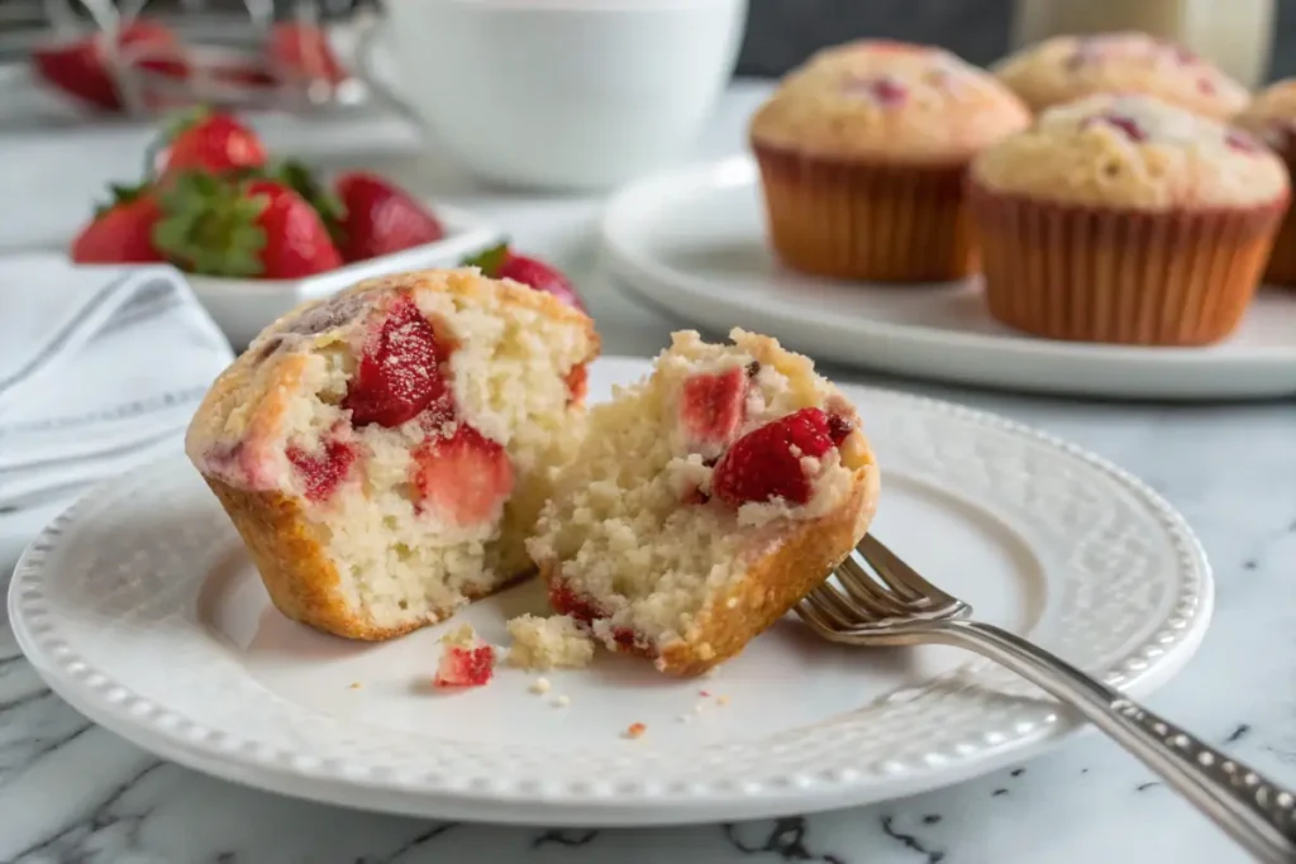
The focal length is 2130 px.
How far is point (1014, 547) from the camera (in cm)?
38.7
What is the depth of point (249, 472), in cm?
35.2
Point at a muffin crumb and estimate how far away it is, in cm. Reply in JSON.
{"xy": [548, 643], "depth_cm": 35.3}
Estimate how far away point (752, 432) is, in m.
0.361
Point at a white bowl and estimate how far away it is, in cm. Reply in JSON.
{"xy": [289, 292], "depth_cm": 48.9}
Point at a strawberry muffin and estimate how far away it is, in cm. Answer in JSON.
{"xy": [395, 444], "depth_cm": 37.3}
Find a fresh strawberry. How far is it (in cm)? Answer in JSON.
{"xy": [243, 228], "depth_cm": 50.7}
